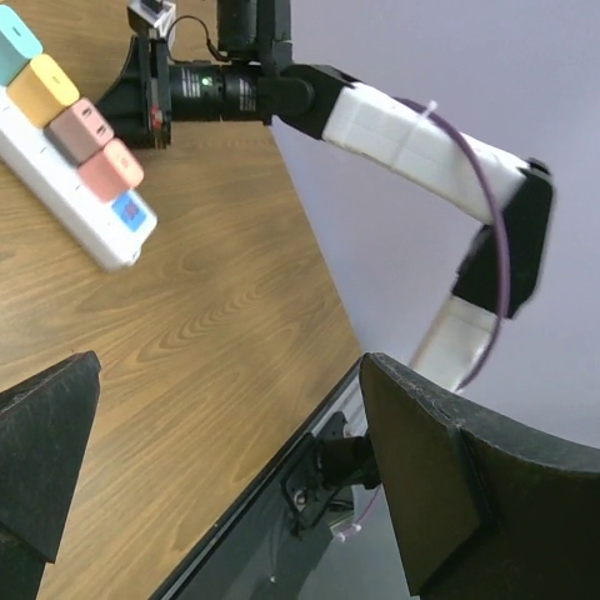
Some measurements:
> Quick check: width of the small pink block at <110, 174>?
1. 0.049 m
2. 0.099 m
1
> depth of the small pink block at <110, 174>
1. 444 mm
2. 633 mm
1
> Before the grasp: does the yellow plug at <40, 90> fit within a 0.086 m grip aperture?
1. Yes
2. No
1
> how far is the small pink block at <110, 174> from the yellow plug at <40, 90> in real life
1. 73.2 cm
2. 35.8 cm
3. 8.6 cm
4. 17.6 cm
3
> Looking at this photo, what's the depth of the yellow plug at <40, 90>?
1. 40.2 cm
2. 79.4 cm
1
